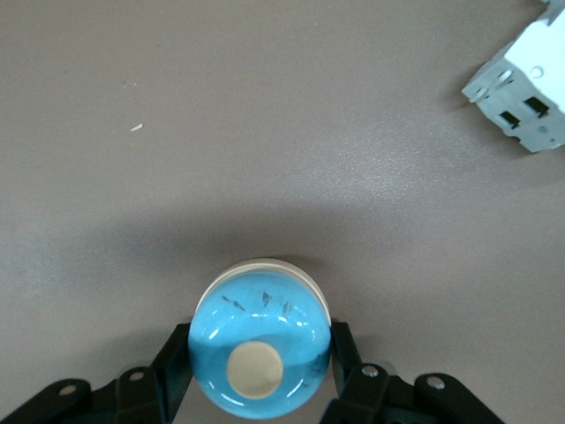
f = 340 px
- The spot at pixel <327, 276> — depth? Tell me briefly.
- Around 0.158 m.
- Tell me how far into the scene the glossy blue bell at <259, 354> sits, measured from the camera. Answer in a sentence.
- The camera is 0.121 m from the glossy blue bell at <259, 354>.
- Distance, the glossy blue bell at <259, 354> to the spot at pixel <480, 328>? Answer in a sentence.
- My estimate is 0.102 m.
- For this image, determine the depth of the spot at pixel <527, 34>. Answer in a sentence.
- Its depth is about 0.117 m.
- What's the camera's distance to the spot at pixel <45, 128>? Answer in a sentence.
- The depth is 0.168 m.
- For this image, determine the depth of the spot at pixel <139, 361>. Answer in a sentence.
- It's about 0.164 m away.
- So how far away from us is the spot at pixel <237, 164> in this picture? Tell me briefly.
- 0.161 m from the camera.
